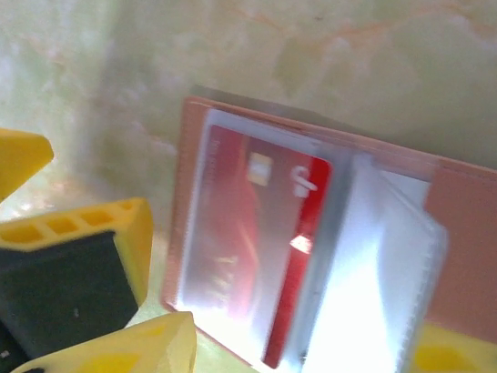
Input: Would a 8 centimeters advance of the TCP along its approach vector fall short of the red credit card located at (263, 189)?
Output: no
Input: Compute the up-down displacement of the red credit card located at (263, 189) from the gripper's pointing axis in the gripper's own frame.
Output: Roughly 1.5 centimeters up.
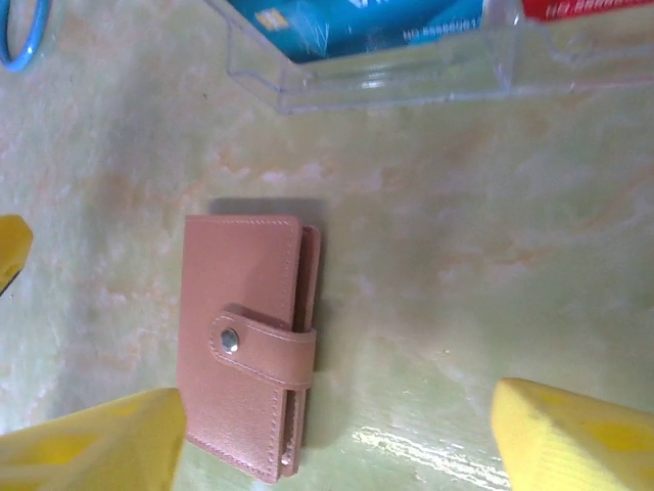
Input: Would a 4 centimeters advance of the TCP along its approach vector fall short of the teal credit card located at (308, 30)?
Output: yes
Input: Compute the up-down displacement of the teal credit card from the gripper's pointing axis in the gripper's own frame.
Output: Roughly 8.3 centimeters up.
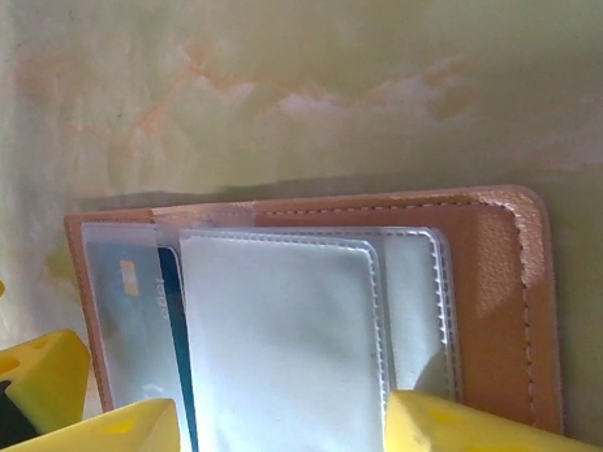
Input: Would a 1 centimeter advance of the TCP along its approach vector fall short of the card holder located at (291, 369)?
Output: yes
